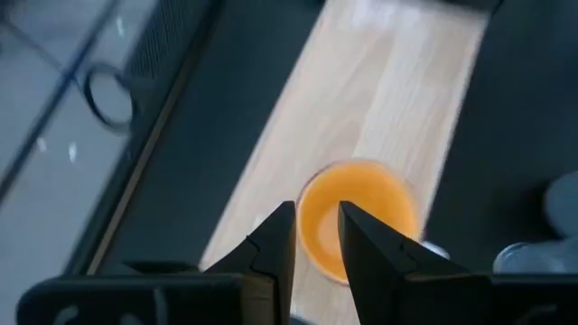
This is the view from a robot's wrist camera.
- In this picture, how far from the camera is the mug at <383, 197>?
- Its depth is about 21.6 cm.
- I need the actual distance from the spot at pixel <291, 65> to the spot at pixel <123, 183>, not the on-screen one.
- They're about 28.1 cm apart.
- camera to the spot at pixel <123, 183> distance pls
- About 38.0 cm from the camera.
- I'd like to know the distance between the mug at <383, 197> and the spot at pixel <171, 139>.
- That's roughly 30.7 cm.
- How much distance separates the camera from the spot at pixel <319, 116>?
- I'd estimate 35.1 cm.
- What's the z-distance of the spot at pixel <460, 28> from the camera?
- The spot at pixel <460, 28> sits about 38.3 cm away.
- The spot at pixel <301, 27>: less than 32 cm from camera?
- no
- Quick one: depth of the spot at pixel <171, 139>?
- The spot at pixel <171, 139> sits about 40.4 cm away.
